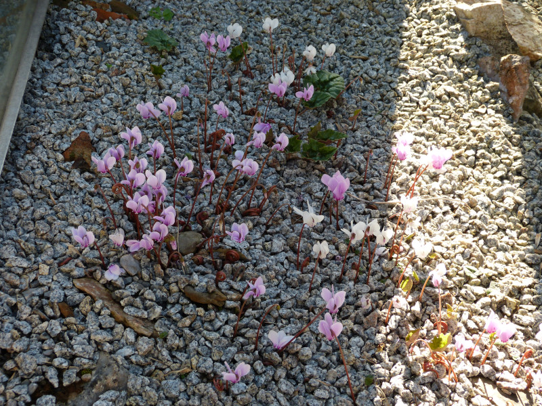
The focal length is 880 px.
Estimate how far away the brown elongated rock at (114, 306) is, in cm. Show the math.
Endpoints: (77, 278), (153, 336)
Physical size ≈ 9.9 cm
Apparent size = √((153 - 77)² + (336 - 278)²) = 96 px
Distance from the camera = focal length × physical size / apparent size = 880 × 9.9 / 96 = 90.8 cm
